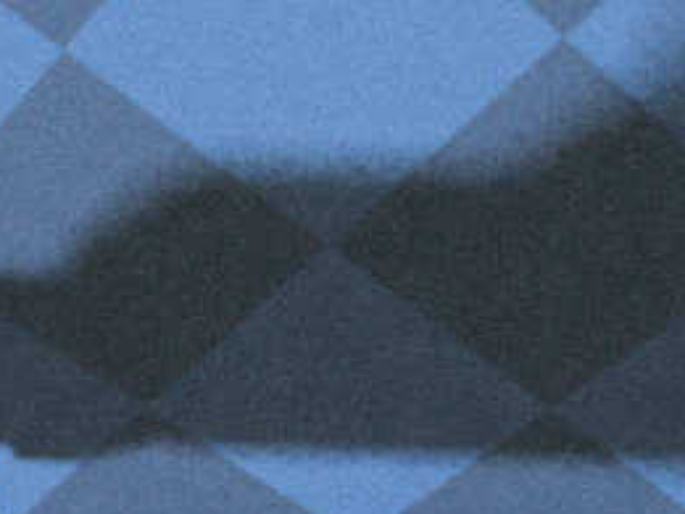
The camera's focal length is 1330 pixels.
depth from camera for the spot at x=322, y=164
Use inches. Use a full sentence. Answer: The camera is separated from the spot at x=322, y=164 by 4.7 in.
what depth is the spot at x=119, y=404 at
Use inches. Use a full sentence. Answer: From the viewpoint of this photo, the spot at x=119, y=404 is 5.5 in away.
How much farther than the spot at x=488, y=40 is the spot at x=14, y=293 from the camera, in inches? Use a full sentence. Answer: Subtracting the depth of the spot at x=488, y=40 from that of the spot at x=14, y=293 gives 0.8 in.
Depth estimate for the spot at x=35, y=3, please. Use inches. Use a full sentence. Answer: The spot at x=35, y=3 is at a depth of 4.4 in.
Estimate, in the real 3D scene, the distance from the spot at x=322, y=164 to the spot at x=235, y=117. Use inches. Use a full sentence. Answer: Between the spot at x=322, y=164 and the spot at x=235, y=117, the distance is 0.3 in.
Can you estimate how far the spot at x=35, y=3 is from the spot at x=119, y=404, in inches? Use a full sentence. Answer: The distance from the spot at x=119, y=404 to the spot at x=35, y=3 is 1.8 in.
